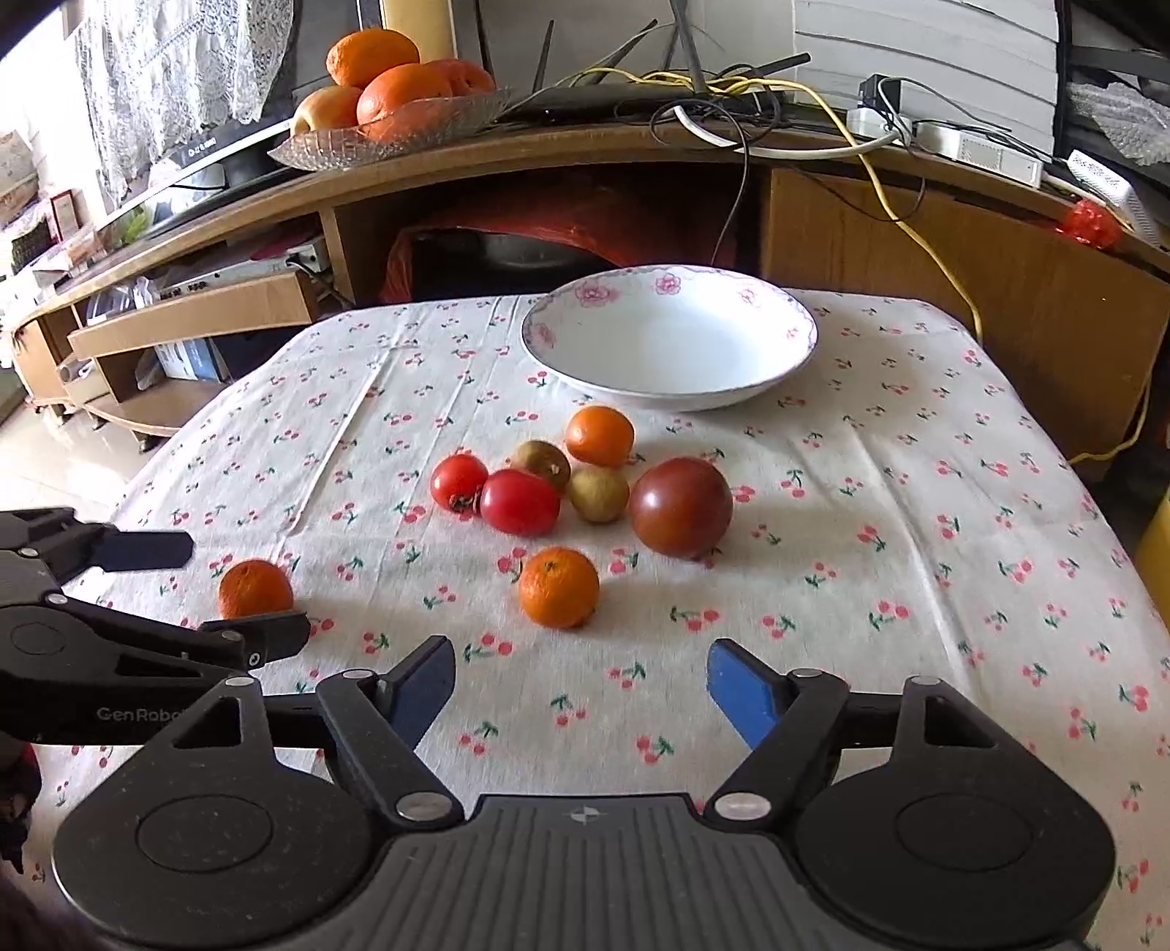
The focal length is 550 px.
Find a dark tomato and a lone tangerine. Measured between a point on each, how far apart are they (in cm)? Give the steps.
Dark tomato: at (679, 505), depth ≈ 20.7 cm
Lone tangerine: at (254, 589), depth ≈ 19.3 cm
Difference across the image ≈ 17.5 cm
Depth difference = 20.7 − 19.3 = 1.4 cm
Total distance = √(difference across the image² + depth difference²) = √(17.5² + 1.4²) = 17.6 cm
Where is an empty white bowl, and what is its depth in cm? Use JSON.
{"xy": [670, 337], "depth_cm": 35.1}
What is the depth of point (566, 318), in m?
0.358
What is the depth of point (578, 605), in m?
0.198
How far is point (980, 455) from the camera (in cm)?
25.0
